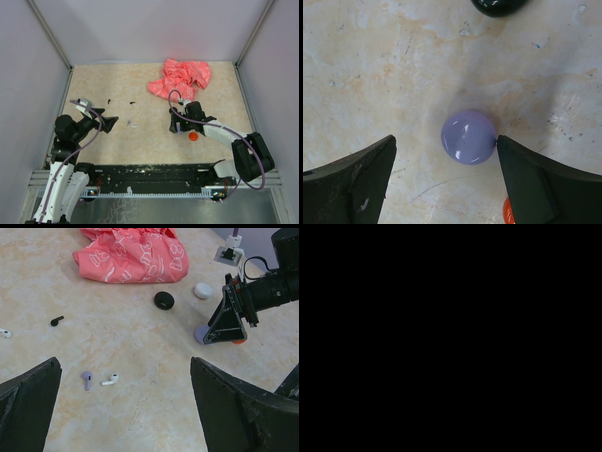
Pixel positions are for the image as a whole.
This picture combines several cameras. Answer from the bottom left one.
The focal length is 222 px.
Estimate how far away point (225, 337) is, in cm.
41.1
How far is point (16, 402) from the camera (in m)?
0.089
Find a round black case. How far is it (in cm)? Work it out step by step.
Pixel: (164, 300)
Edges: (155, 296), (173, 305)
Size in pixels = √((173 − 155)² + (305 − 296)²) = 20 px
Actual size ≈ 4.8 cm
Depth = focal length × actual size ÷ size in pixels = 222 × 4.8 ÷ 20 = 53.3 cm
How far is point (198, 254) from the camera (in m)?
0.692
